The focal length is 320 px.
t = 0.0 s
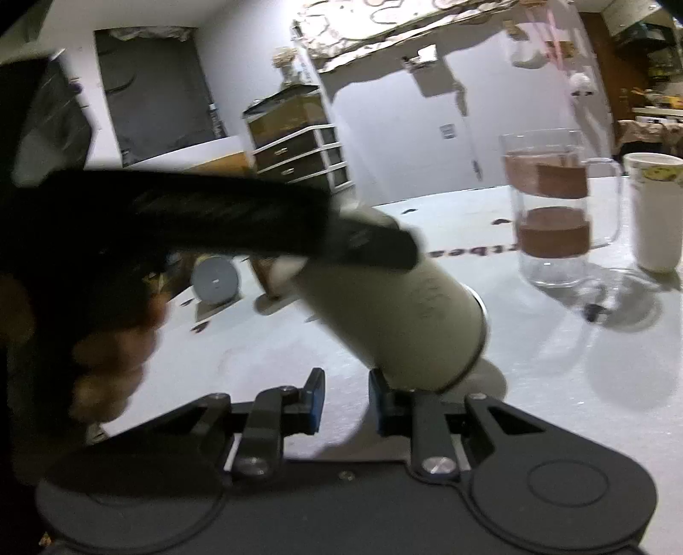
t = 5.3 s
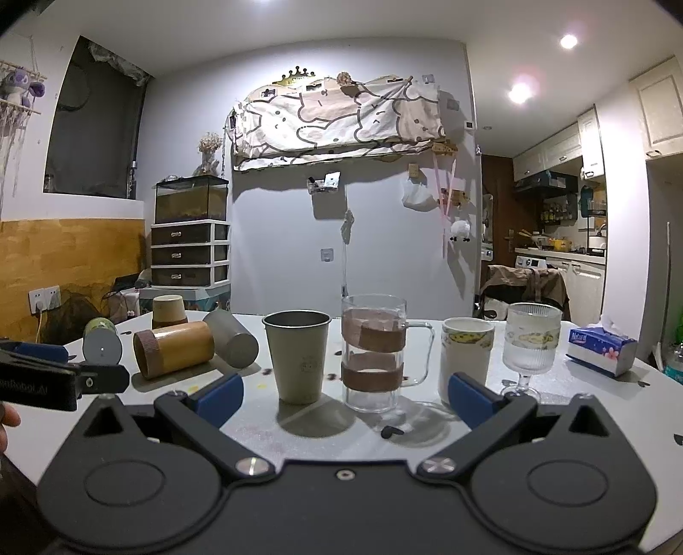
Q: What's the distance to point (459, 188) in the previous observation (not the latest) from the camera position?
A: I'd estimate 1.138m.
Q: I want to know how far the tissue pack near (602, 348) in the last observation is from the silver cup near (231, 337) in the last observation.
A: Estimated: 0.572m.
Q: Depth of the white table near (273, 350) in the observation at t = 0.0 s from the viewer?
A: The camera is 0.279m from the white table near (273, 350) in the observation at t = 0.0 s.
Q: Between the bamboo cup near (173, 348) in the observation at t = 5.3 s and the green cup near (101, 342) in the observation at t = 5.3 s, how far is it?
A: About 0.140m, straight-line.
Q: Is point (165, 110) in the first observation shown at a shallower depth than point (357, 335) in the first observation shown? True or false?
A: false
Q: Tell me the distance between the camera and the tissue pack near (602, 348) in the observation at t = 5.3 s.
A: I'd say 0.377m.
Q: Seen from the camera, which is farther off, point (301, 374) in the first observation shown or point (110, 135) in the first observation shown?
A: Point (110, 135) in the first observation shown is further.
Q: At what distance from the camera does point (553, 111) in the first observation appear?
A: It's 0.812m away.
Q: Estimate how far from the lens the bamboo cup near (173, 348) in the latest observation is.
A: Somewhere near 0.398m.
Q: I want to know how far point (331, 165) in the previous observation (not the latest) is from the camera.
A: Roughly 1.164m from the viewpoint.
